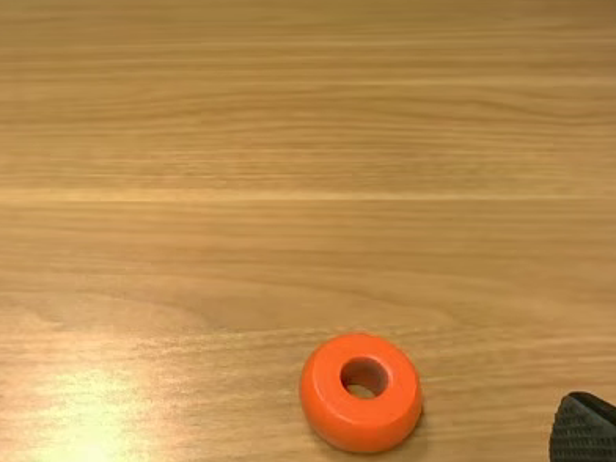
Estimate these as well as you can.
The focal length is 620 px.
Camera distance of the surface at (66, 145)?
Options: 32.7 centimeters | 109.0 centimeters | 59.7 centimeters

32.7 centimeters

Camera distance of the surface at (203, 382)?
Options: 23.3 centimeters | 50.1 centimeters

23.3 centimeters

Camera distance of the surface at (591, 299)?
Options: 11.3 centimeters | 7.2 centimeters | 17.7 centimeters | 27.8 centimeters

27.8 centimeters

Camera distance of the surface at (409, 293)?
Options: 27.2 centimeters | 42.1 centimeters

27.2 centimeters

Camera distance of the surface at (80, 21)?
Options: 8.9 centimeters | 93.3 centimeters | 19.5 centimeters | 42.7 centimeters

42.7 centimeters

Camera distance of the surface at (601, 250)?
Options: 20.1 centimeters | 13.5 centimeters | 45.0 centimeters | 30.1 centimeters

30.1 centimeters

